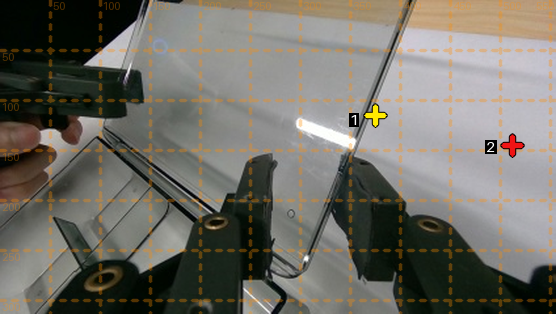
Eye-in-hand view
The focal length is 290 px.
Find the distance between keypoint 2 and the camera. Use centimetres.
13.8 centimeters
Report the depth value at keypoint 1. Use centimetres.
17.8 centimeters
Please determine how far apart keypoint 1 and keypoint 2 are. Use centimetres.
7.0 centimeters
